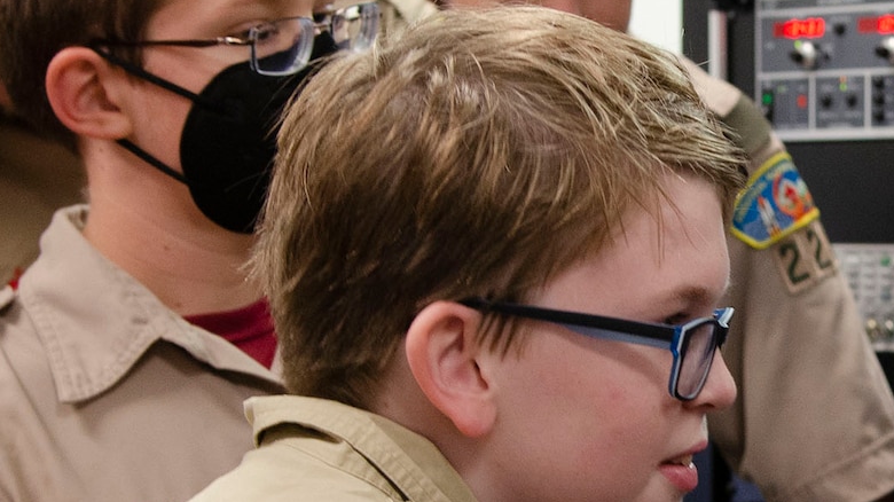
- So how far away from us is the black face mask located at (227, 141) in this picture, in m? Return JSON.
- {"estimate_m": 2.011}
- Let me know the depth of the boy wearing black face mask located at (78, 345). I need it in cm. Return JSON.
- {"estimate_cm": 198.2}
